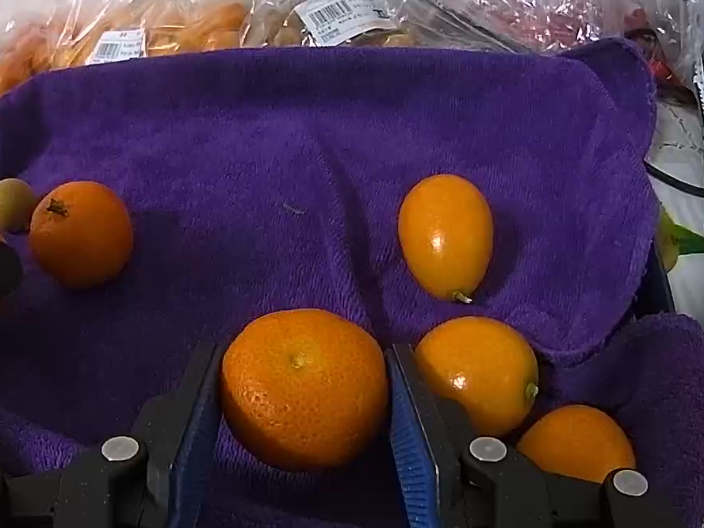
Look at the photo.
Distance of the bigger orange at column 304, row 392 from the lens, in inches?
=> Looks like 3.8in.
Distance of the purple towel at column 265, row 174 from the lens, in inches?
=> Looks like 8.4in.
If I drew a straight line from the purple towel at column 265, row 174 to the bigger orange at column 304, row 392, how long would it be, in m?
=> My estimate is 0.133m.
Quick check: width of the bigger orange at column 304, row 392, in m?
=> Around 0.036m across.
